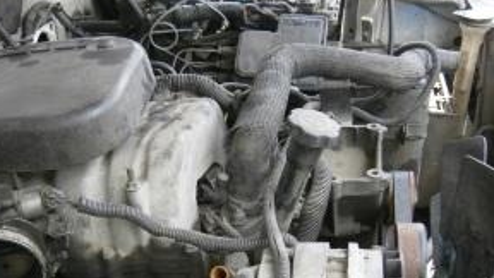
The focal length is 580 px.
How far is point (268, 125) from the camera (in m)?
0.675
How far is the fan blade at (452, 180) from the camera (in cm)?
81.0
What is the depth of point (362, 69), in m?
0.675
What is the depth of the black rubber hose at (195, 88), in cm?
78.7
